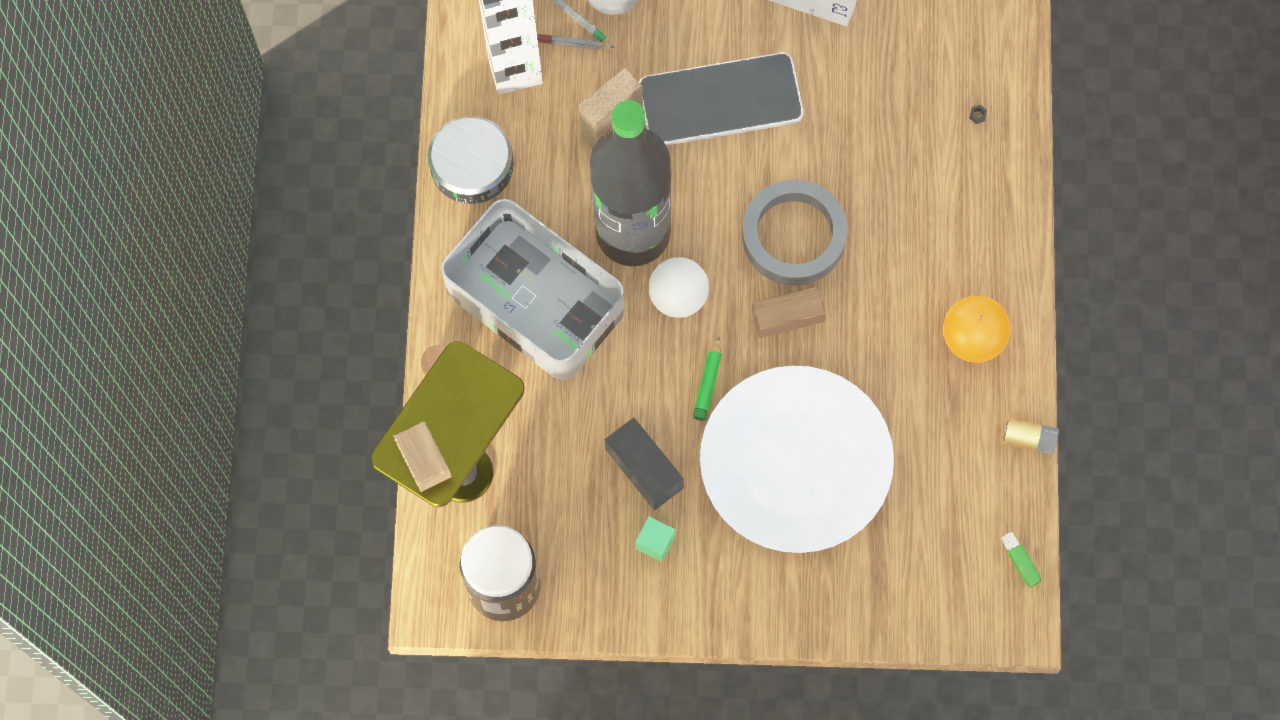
Q1. Which is nearest the camera out of the point at x=1065, y=608 and the jar @ x=500, y=573?
A1. The jar @ x=500, y=573.

Q2. Is it the case that the phone @ x=722, y=99 is closer to the camera than the point at x=237, y=462? Reply YES or NO.
A2. YES.

Q3. Has the block @ x=788, y=312 got more than 1m of space between it and the camera? Reply YES or NO.
A3. YES.

Q4. When you look at this picture and think about how far things are from the camera, which would you say is nearer, the point at x=408, y=143 or the point at x=748, y=379?
A4. The point at x=748, y=379.

Q5. Distance of the point at x=877, y=570 from the lens? A rough figure will do.
A5. Approximately 2.5m.

Q6. What's the distance to the point at x=554, y=235 from the camera position? A rough figure will do.
A6. Approximately 2.6m.

